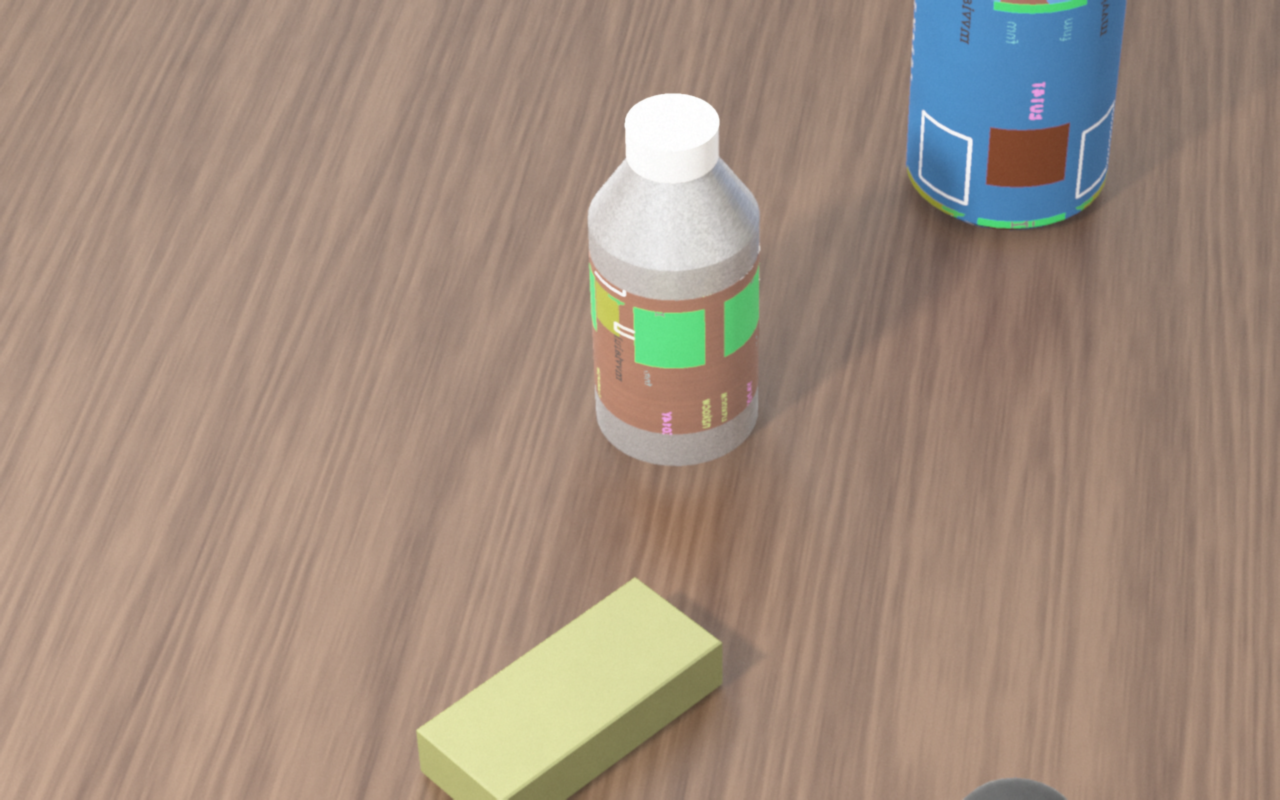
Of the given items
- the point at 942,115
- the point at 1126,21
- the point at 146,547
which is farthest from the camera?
the point at 1126,21

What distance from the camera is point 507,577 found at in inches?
37.34

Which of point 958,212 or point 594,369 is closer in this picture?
point 594,369

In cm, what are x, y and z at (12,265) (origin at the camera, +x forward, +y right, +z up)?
(107.3, -23.6, 5.1)

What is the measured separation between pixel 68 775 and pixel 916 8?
1.345 ft

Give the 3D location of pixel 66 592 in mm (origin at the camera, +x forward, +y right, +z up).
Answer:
(948, -190, -64)

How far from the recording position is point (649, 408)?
38.17 inches

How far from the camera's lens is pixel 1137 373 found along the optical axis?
39.98 inches

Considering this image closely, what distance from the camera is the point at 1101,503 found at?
96.8cm

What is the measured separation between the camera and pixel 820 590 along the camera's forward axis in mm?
941

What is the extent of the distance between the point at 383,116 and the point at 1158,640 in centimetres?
39.3

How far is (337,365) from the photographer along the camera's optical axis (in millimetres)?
1028

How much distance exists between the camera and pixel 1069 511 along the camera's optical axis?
3.168ft

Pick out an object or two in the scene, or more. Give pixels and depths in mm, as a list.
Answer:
- block (573, 702): 880 mm

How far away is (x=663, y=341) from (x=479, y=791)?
0.563ft

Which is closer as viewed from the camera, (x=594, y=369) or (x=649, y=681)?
(x=649, y=681)

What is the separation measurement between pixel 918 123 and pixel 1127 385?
13.1 cm

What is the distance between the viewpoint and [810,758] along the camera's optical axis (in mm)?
889
